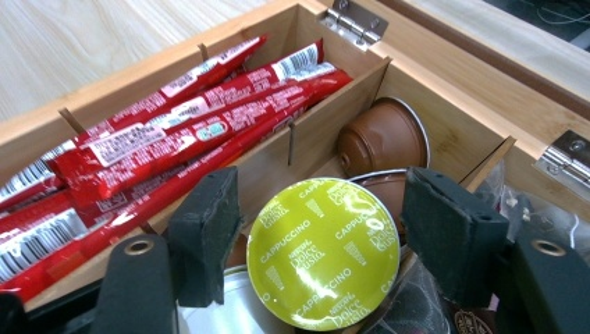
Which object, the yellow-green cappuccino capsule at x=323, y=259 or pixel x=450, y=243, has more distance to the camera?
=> It's the yellow-green cappuccino capsule at x=323, y=259.
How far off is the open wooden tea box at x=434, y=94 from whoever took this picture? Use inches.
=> 5.8 in or so.
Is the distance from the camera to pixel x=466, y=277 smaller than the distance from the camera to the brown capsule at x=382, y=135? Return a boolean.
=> true
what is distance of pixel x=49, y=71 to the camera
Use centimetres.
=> Estimated at 24.3 cm.
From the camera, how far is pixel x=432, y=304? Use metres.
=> 0.107 m from the camera.
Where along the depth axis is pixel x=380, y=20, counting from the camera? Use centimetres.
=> It's roughly 16.6 cm from the lens.
